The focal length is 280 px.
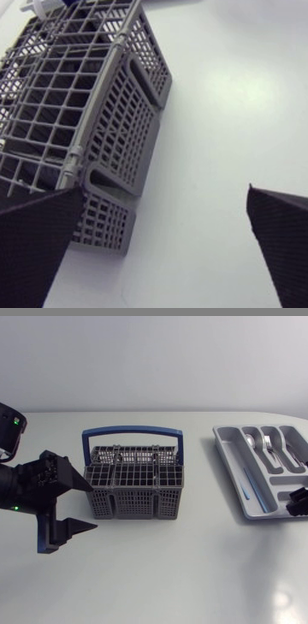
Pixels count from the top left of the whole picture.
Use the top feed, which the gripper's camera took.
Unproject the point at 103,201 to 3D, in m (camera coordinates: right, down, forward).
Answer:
(-0.039, 0.037, 0.208)

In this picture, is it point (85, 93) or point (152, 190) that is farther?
point (152, 190)

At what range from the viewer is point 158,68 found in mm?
268

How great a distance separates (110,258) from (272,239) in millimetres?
206

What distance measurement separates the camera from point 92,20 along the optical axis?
0.707 feet

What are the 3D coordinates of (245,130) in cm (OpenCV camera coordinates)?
(9.1, -2.2, 26.1)

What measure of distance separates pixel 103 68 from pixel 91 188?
8.5 cm

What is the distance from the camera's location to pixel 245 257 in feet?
0.707

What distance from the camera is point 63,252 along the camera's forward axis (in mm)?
90

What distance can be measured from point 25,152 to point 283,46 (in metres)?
0.294

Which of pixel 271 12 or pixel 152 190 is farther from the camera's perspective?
pixel 271 12

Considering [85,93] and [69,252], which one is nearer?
[85,93]

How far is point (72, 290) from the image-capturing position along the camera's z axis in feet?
0.829

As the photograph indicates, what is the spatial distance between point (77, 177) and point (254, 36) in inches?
10.61

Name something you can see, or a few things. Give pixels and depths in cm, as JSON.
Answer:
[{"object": "basket", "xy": [64, 108], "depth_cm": 18.0}]

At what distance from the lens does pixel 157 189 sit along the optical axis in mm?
267

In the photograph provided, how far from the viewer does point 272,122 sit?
254 mm

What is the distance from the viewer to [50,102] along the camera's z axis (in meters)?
0.194
